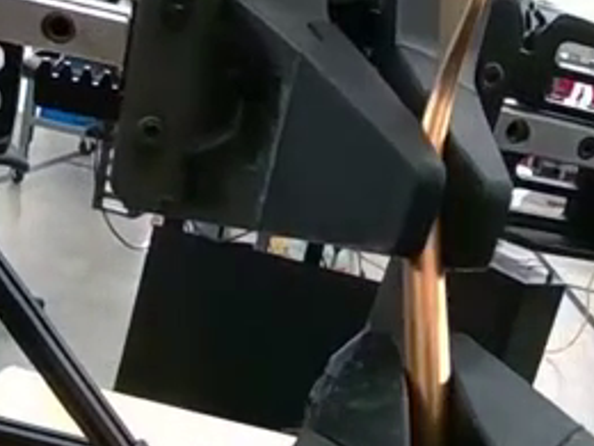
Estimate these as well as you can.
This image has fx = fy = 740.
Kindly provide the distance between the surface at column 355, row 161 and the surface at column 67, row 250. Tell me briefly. Around 3.55 metres, point to point.
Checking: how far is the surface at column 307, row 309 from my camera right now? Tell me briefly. It's 1.64 metres away.
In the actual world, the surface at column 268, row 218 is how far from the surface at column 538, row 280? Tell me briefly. I'd say 2.62 metres.
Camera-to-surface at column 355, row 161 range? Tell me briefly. It's roughly 0.11 metres from the lens.
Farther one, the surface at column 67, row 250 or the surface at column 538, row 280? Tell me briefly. The surface at column 67, row 250 is further.
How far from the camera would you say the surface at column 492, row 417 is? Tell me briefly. Close to 0.08 metres.
